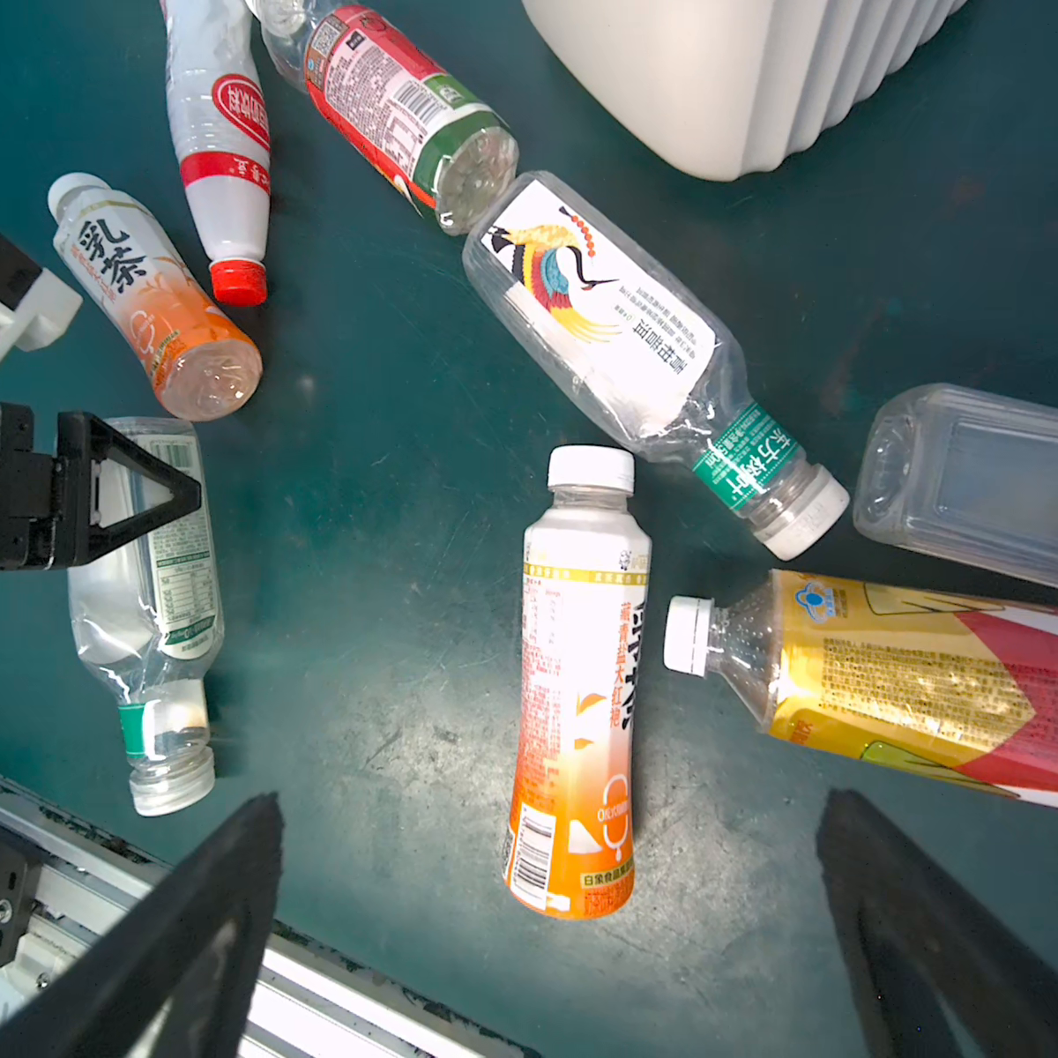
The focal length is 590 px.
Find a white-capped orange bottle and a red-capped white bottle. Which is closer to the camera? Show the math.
White-capped orange bottle: at (568, 865), depth ≈ 24.2 cm
Red-capped white bottle: at (215, 104), depth ≈ 34.5 cm
Depths: 24.2 < 34.5
Closer: white-capped orange bottle
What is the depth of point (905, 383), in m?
0.277
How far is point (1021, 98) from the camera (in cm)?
27.4
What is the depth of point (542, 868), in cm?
24.4
